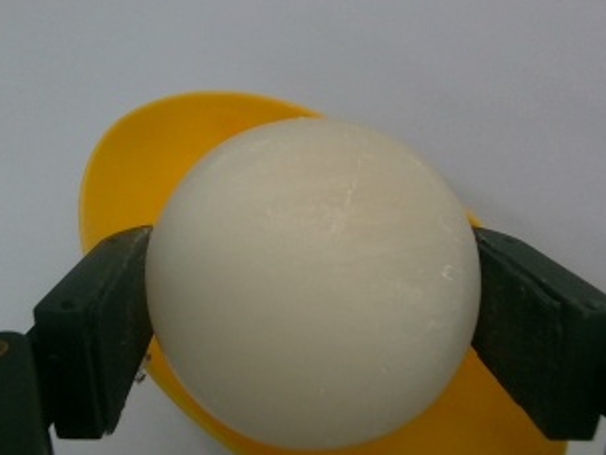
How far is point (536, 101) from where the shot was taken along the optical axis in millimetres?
174

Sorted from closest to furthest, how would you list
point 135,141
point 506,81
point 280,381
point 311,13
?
point 280,381, point 135,141, point 506,81, point 311,13

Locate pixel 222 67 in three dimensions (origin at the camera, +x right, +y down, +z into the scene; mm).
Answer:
(-36, -72, 194)

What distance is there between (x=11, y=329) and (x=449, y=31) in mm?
213

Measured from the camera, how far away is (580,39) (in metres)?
0.183

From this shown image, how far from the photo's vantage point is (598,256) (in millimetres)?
150

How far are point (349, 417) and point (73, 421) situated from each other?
0.147ft

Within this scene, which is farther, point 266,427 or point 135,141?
point 135,141

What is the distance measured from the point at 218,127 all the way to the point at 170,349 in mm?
65

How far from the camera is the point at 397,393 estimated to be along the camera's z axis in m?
0.077

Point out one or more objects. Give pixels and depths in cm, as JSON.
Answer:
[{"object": "white ball", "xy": [313, 282], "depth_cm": 7.5}, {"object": "shallow yellow dish", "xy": [137, 162], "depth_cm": 11.9}]

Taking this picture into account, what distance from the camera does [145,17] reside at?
212 mm

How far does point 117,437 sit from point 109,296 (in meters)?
0.096

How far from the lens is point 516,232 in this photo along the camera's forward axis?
0.510ft

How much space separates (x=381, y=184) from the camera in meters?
0.082

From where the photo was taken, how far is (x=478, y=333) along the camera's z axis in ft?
0.295

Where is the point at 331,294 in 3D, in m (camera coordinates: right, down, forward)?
(0.005, 0.012, 0.075)

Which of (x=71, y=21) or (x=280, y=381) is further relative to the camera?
(x=71, y=21)
